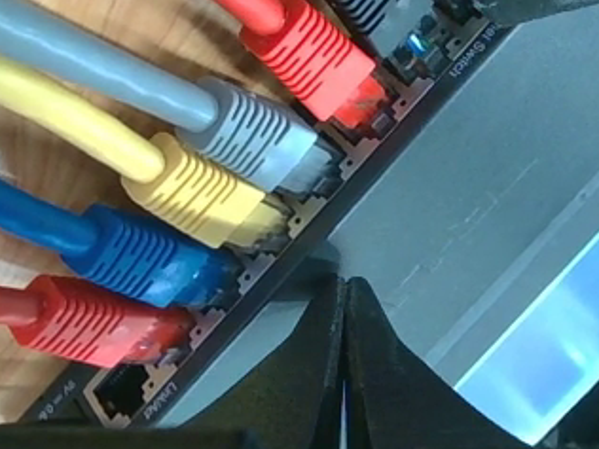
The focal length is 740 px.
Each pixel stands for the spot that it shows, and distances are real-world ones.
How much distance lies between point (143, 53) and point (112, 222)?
2.7 centimetres

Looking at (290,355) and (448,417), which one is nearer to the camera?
(448,417)

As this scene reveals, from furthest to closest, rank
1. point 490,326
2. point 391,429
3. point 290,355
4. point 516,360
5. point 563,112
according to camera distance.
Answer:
point 516,360 > point 490,326 > point 563,112 > point 290,355 > point 391,429

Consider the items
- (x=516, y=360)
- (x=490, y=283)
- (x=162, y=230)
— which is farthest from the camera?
(x=516, y=360)

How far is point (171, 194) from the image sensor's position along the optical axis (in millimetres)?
117

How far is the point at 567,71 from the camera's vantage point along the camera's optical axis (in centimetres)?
15.1

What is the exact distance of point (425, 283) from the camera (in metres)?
0.184

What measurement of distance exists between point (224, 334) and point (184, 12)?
6.2 cm

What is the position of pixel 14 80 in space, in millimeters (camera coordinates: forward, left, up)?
(87, 33, 17)

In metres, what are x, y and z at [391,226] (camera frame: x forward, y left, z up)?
(0.151, -0.019, 0.000)

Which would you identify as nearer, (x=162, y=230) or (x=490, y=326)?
(x=162, y=230)

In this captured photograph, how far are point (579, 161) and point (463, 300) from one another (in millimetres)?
50

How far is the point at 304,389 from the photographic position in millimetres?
91

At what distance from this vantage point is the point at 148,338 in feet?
0.459

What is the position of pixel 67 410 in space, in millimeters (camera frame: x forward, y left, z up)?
(158, 48, -38)

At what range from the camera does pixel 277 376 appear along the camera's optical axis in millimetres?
96

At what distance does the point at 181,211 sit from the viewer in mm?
121

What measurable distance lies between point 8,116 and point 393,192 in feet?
0.227

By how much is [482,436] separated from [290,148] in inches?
2.51

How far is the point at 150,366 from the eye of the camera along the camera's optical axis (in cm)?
15.0

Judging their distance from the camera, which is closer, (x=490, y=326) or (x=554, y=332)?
(x=490, y=326)

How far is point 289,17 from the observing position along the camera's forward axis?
0.354ft

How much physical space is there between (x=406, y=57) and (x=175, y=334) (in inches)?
2.66
